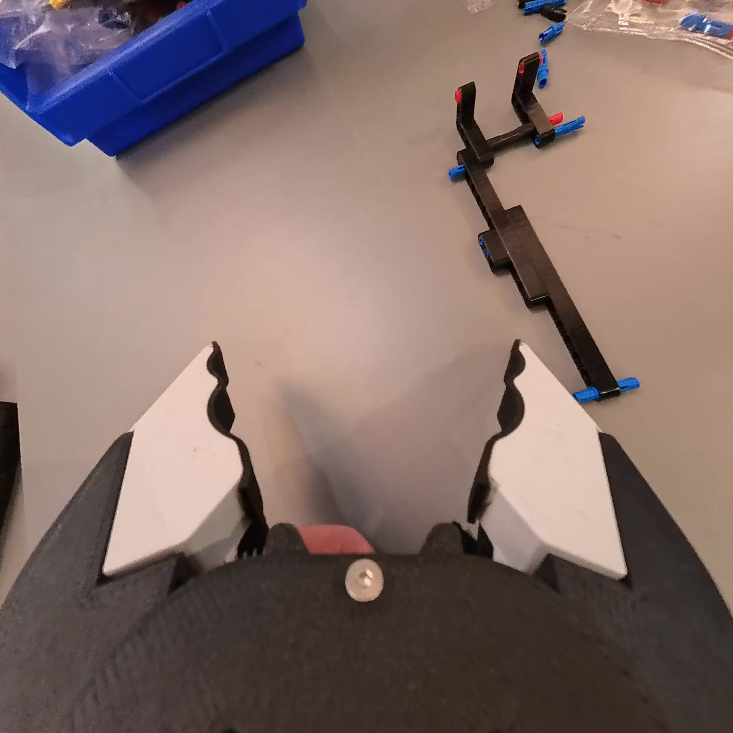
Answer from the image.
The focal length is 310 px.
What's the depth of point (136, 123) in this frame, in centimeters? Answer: 24.1 centimeters
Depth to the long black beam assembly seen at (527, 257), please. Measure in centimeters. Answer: 14.7 centimeters
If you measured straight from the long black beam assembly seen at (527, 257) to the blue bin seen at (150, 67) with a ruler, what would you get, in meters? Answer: 0.278 meters
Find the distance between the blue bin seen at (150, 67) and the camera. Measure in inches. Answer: 8.2 inches
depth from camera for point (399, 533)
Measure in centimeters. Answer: 13.4 centimeters
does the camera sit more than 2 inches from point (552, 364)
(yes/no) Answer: Yes
